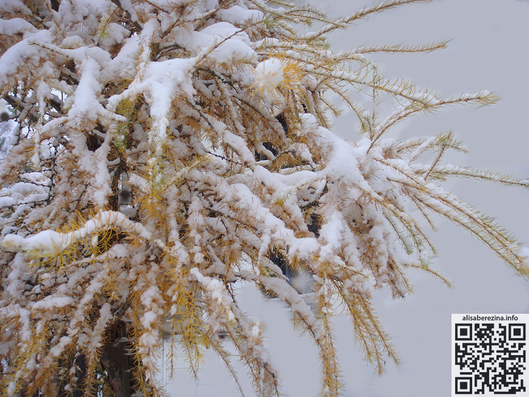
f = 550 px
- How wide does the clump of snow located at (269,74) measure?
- 4.3 cm
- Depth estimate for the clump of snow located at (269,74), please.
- 77.4 cm
